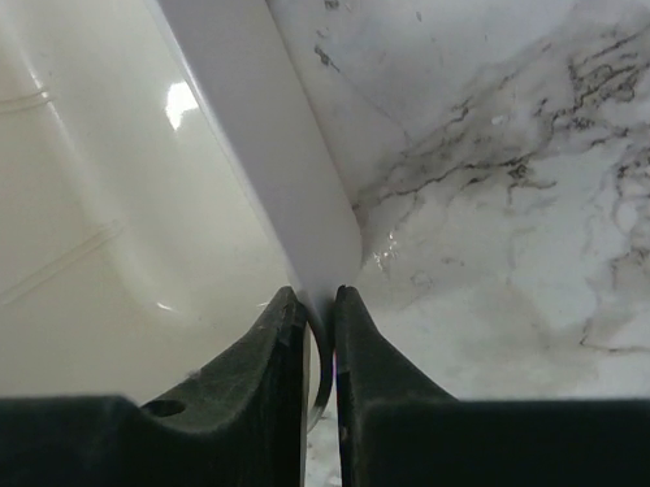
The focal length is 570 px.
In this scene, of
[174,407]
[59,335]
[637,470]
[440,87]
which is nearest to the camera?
[637,470]

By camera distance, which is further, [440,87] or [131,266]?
[131,266]

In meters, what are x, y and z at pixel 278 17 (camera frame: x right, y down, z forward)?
(-0.015, -0.073, 0.180)

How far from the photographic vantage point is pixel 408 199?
192 millimetres

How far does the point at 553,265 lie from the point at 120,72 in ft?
0.520

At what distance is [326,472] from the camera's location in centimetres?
26.4

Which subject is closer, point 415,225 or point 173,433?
point 173,433

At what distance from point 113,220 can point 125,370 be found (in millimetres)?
57

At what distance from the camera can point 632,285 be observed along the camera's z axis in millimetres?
179

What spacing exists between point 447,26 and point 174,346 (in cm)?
15.6

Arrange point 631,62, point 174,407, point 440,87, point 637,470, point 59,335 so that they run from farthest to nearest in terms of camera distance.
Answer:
point 59,335 → point 440,87 → point 631,62 → point 174,407 → point 637,470

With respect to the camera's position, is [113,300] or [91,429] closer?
[91,429]

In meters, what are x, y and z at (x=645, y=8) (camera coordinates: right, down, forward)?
(0.086, -0.063, 0.146)

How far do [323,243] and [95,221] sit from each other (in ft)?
0.340

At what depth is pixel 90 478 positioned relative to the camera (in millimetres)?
32

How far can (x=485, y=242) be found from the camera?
189 mm

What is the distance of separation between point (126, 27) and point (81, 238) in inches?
3.04

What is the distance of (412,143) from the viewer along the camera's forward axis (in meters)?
0.183

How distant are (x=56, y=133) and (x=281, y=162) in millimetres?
110

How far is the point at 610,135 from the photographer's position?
0.162 meters

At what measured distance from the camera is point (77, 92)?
0.648 ft

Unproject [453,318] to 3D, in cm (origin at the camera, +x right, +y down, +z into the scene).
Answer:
(4.7, 2.8, 20.6)

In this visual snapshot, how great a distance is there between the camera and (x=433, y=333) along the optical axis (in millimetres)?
212
